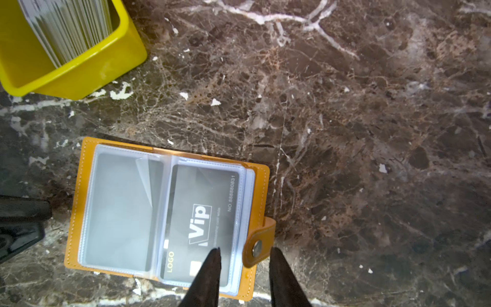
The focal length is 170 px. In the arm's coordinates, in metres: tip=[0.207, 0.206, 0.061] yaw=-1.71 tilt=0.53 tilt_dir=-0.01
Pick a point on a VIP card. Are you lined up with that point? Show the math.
VIP card: at (204, 220)
Going straight down, the gripper lands at: (242, 254)
Gap right in the image: about -0.033 m
Gap up in the image: about 0.007 m
Image right, in the arm's axes = (cos(yaw), sin(yaw)) = (cos(-1.71), sin(-1.71)) = (-0.139, -0.990)
Image up, in the arm's axes = (-sin(yaw), cos(yaw)) = (0.990, -0.139)
Move = gap right * image right + gap up * image up = -0.033 * (-0.139, -0.990) + 0.007 * (0.990, -0.139) = (0.012, 0.032) m
Goal = tip + move = (0.207, 0.206) + (0.012, 0.032) = (0.219, 0.238) m
Distance to move = sqrt(0.012^2 + 0.032^2) = 0.034 m
Lined up (within 0.02 m)? 0.034 >= 0.02, so no
